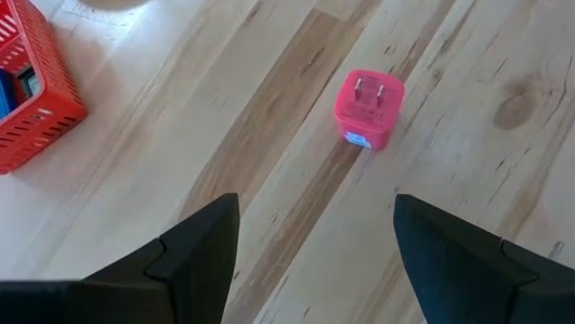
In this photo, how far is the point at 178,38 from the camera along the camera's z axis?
28.2cm

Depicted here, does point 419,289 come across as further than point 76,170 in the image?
No

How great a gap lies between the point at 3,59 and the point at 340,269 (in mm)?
350

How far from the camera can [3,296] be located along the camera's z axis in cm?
3.4

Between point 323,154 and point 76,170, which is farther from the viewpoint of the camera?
point 76,170

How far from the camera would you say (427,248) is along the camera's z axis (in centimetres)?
8.4

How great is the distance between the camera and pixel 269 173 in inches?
9.39

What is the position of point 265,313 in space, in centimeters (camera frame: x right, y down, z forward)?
(-1.3, 9.3, 21.8)

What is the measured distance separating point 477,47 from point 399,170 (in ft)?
0.32

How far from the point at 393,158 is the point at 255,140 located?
0.09m

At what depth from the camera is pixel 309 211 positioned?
0.23 m

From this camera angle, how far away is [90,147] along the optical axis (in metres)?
0.28

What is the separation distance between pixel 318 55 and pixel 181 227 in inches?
7.83

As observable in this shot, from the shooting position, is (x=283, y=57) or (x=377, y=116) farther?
(x=283, y=57)

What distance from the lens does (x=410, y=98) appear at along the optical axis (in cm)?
22.9

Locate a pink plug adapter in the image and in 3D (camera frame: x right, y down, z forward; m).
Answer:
[368, 109], at (0.045, -0.029, 0.194)

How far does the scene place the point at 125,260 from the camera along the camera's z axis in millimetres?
65

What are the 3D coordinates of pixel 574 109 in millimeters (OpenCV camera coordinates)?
(168, -31, 206)
